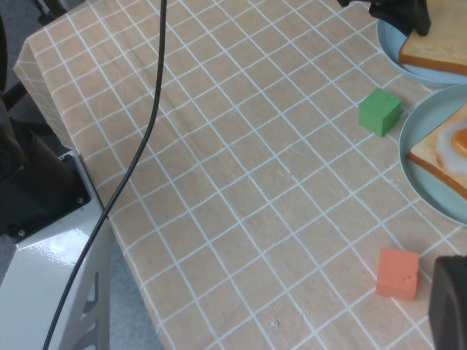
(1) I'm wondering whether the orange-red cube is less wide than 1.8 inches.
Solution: Yep
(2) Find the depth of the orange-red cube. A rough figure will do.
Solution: 16 inches
